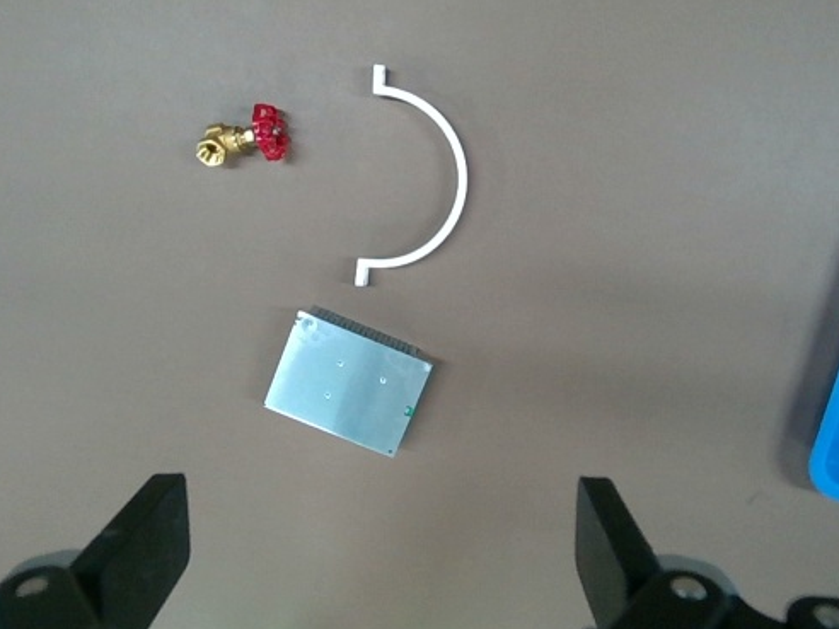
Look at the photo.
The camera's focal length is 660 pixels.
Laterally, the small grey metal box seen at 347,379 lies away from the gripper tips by 6.0cm to the left.
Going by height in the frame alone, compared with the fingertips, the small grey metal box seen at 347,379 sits higher.
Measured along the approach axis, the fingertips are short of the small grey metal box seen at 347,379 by 43.1cm.
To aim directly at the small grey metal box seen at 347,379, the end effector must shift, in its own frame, down.
